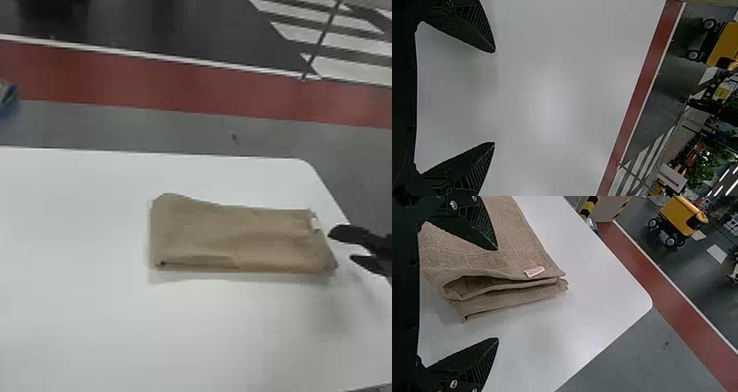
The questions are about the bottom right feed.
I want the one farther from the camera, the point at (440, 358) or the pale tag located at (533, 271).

pale tag located at (533, 271)

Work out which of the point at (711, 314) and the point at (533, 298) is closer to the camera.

point at (533, 298)

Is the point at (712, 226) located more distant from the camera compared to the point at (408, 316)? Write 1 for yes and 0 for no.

1

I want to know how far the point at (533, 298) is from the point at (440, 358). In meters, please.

0.131

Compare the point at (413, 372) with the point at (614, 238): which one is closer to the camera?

point at (413, 372)

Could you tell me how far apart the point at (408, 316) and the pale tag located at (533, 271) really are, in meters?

0.203

